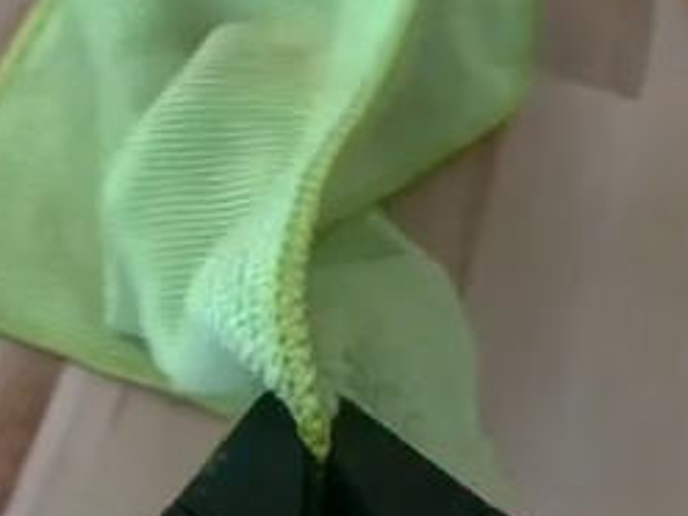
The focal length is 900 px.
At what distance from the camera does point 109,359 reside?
223 millimetres

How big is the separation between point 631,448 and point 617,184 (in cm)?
7.7

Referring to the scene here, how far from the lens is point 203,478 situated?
7.9 cm

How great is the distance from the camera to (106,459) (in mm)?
215

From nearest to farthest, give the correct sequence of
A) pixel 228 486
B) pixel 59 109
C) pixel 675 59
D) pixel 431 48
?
pixel 228 486
pixel 59 109
pixel 431 48
pixel 675 59

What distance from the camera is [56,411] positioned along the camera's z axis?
0.216 m

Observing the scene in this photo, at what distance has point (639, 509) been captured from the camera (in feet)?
0.779

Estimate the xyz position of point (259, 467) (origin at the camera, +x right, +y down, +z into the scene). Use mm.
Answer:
(-8, 19, 82)

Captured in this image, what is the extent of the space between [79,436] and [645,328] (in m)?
0.155

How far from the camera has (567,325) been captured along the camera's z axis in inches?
9.96

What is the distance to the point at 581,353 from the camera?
25.1 cm

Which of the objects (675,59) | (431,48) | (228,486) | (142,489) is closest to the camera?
(228,486)

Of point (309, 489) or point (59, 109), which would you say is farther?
point (59, 109)

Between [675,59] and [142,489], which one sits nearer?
[142,489]

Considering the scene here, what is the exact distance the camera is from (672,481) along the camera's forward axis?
0.242 meters

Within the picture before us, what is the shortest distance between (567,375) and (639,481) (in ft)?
0.104

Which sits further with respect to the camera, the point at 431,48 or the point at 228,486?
the point at 431,48

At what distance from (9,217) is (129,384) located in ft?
0.185

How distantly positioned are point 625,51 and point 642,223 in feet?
0.193

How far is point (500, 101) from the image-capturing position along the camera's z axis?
272 millimetres

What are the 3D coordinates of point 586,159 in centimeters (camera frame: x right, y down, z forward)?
(7.0, -2.9, 27.5)

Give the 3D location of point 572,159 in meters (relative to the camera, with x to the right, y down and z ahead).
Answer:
(0.066, -0.029, 0.274)
